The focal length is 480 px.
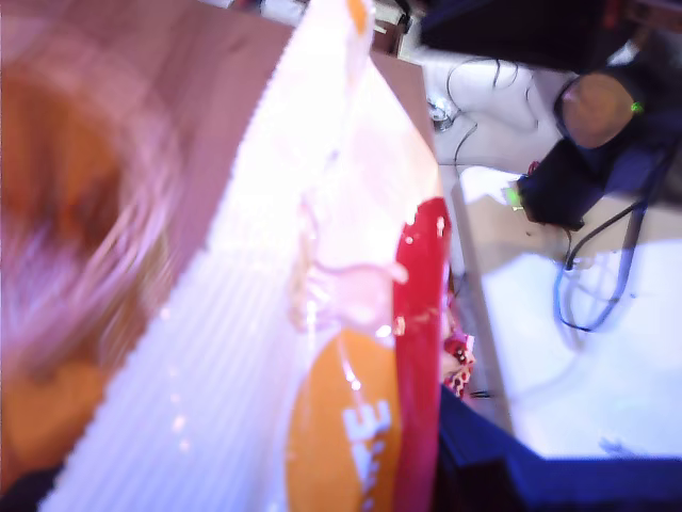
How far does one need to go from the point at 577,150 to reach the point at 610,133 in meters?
0.049

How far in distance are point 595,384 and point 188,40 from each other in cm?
47.3

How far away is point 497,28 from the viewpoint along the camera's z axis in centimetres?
21.9

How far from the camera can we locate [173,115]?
0.402m

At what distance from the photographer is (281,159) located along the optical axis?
0.262 feet

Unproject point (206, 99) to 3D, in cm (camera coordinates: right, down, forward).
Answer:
(-12.5, -14.3, 42.7)

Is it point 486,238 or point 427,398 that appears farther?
point 486,238

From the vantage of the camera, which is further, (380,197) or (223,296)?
(380,197)

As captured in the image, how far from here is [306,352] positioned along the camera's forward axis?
0.073 m

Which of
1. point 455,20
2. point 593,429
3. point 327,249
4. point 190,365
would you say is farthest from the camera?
point 593,429

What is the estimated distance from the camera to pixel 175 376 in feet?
0.200

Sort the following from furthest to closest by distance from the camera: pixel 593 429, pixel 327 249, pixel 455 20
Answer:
pixel 593 429 > pixel 455 20 > pixel 327 249

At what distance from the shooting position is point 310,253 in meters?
0.080

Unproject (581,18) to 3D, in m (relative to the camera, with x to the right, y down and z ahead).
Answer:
(0.104, -0.108, 0.215)

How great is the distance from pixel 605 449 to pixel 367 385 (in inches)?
13.59

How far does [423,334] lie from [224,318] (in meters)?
0.035

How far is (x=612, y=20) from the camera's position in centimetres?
21.1

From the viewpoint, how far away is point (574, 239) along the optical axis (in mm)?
472

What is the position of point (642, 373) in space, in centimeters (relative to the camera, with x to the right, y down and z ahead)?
(24.3, 9.2, 40.1)

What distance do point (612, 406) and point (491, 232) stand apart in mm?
171

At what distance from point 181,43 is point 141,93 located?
0.290ft

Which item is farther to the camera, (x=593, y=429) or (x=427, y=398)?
(x=593, y=429)

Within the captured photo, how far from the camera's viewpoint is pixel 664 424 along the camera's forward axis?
1.233 feet
